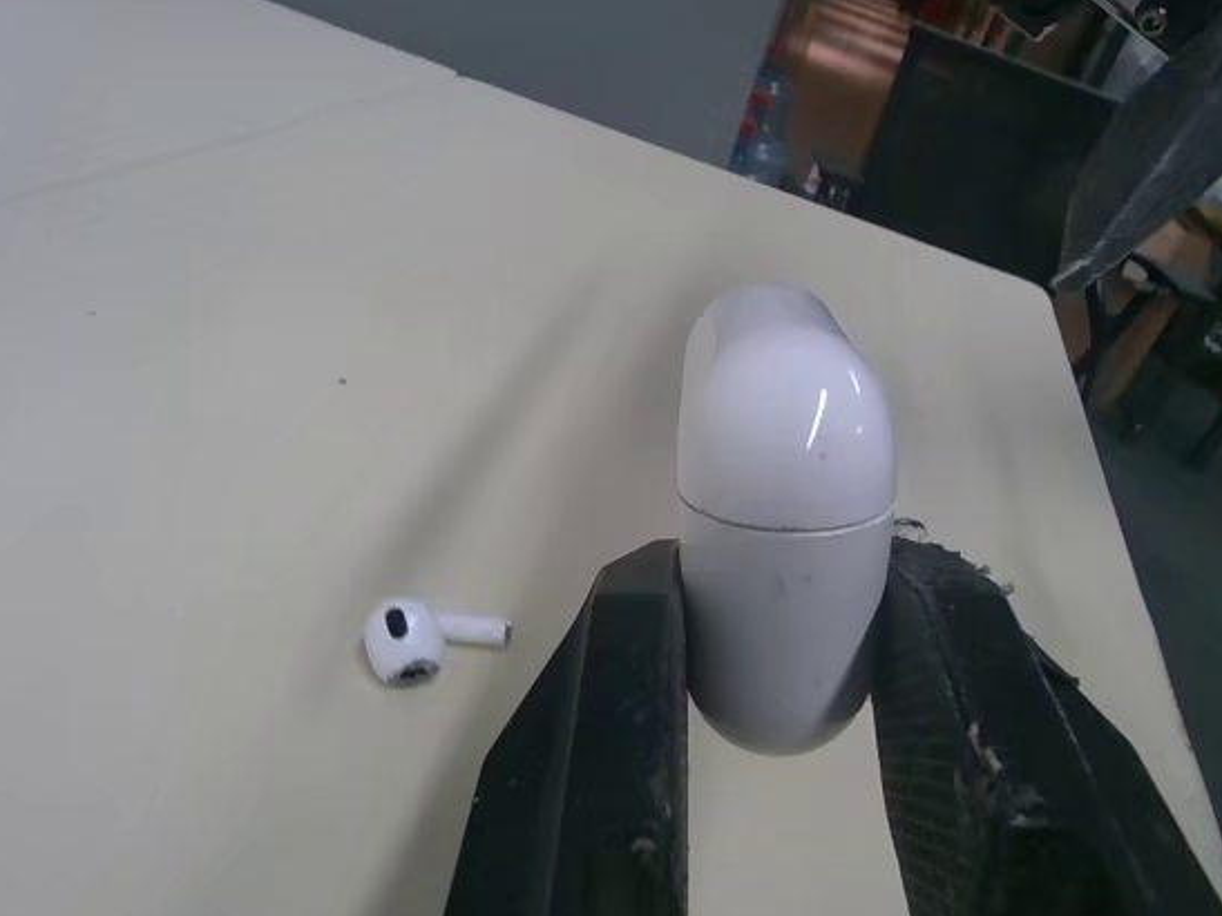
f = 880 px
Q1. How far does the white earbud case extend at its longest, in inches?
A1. 1.8 inches.

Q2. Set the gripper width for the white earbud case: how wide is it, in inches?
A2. 0.8 inches.

